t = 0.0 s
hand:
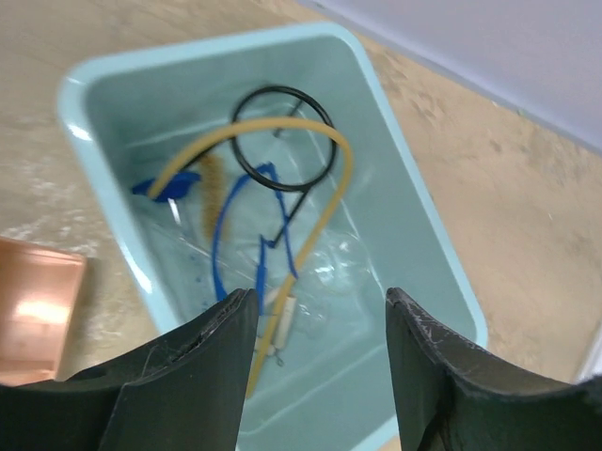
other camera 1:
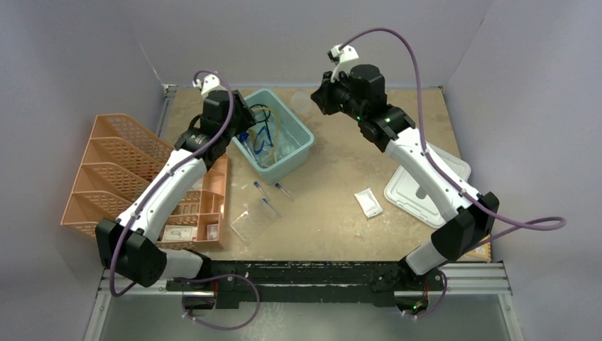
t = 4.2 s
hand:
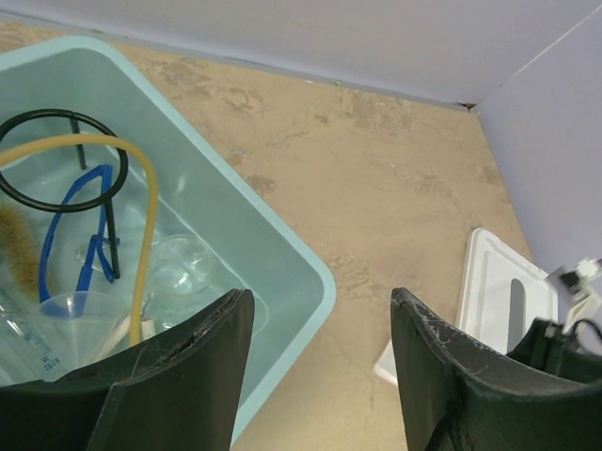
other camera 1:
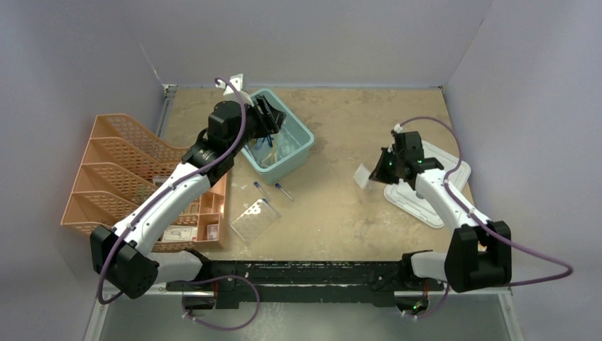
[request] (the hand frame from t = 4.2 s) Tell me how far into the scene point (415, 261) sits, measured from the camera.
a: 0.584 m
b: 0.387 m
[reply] a
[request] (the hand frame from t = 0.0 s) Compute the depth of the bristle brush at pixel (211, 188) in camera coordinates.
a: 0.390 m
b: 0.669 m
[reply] a
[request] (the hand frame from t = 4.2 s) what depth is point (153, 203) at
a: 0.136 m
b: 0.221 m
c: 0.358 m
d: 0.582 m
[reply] c
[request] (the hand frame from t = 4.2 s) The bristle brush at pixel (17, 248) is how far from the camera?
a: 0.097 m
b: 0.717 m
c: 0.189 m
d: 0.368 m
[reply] d
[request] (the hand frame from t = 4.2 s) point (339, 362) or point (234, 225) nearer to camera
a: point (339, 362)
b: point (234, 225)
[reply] b
